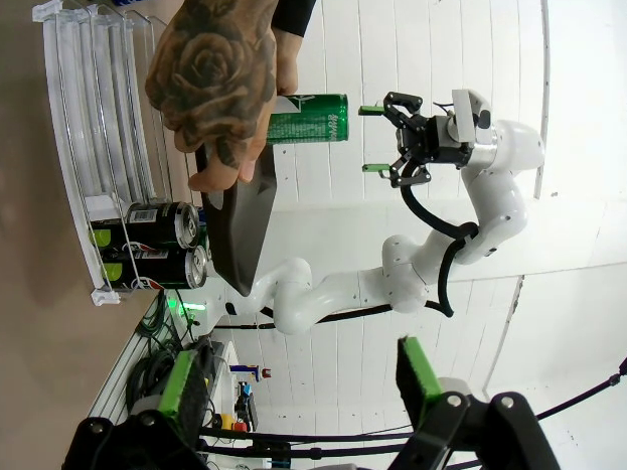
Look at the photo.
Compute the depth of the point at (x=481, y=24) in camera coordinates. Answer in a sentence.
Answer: The range from the camera to the point at (x=481, y=24) is 1.67 m.
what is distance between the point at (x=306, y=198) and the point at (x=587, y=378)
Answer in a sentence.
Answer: Taking depth into account, the point at (x=306, y=198) and the point at (x=587, y=378) are 3.39 m apart.
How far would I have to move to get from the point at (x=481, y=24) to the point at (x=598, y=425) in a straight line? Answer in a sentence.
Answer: The vector from the point at (x=481, y=24) to the point at (x=598, y=425) has a length of 3.28 m.
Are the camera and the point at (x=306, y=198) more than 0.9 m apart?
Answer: Yes.
